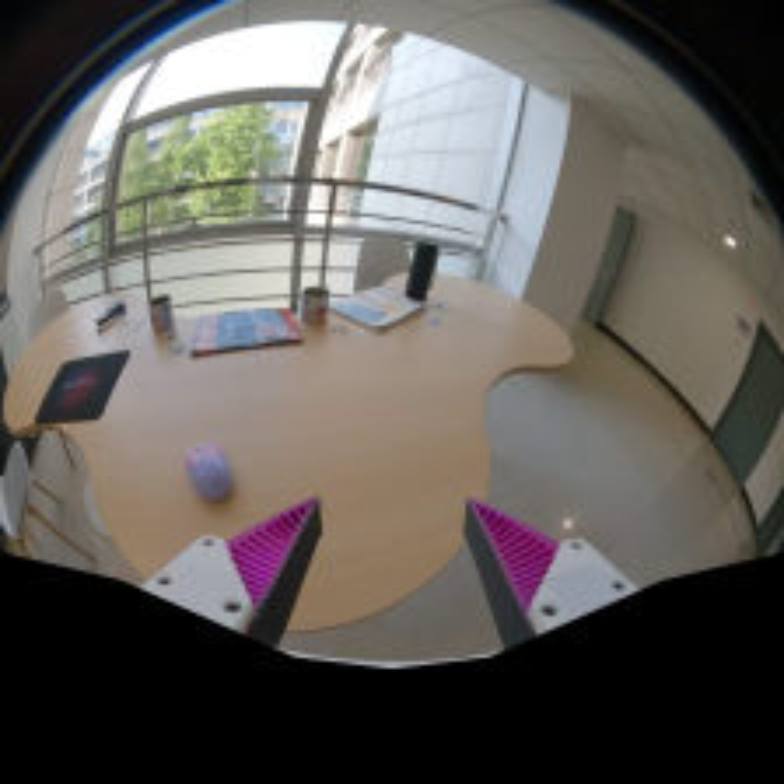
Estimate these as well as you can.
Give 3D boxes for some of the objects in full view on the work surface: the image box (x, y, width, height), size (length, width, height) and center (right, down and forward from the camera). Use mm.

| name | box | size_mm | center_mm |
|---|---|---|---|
| purple computer mouse | [186, 441, 45, 59] | [85, 58, 39] | [-254, 111, 361] |

